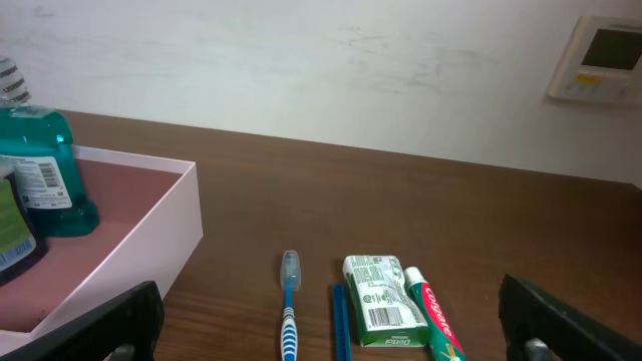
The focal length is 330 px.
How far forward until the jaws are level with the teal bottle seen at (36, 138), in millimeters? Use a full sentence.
The axial distance from the jaws to the teal bottle seen at (36, 138) is 192 mm.
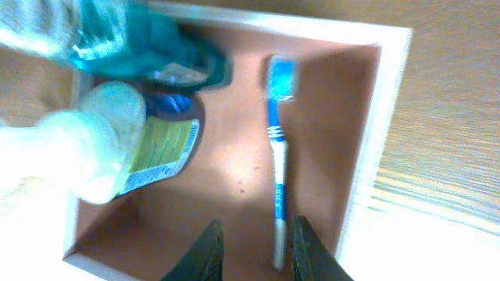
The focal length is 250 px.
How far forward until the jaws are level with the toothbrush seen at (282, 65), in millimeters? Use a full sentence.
The axial distance from the jaws to the toothbrush seen at (282, 65) is 147 mm.
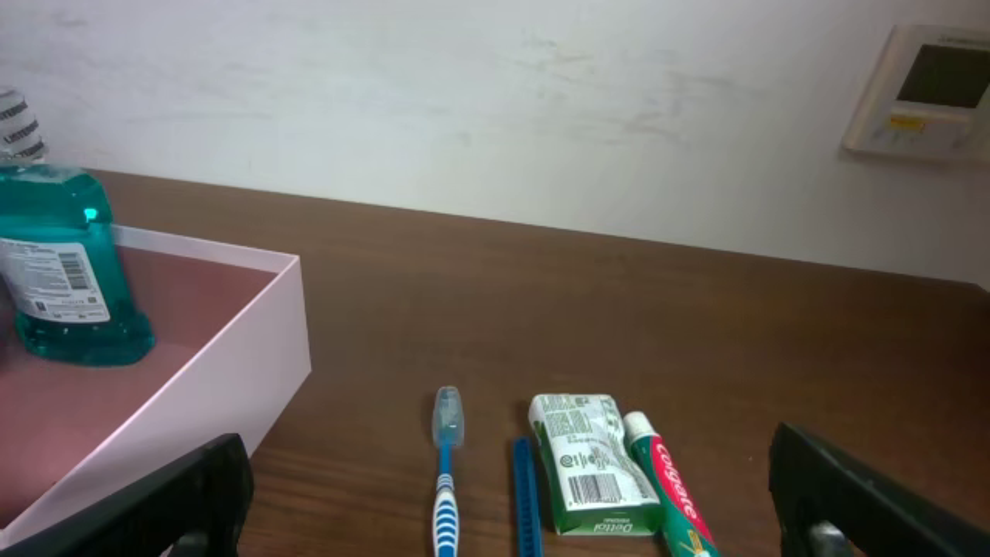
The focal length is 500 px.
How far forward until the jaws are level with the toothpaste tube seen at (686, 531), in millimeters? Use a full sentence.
The axial distance from the jaws to the toothpaste tube seen at (686, 531) is 106 mm.
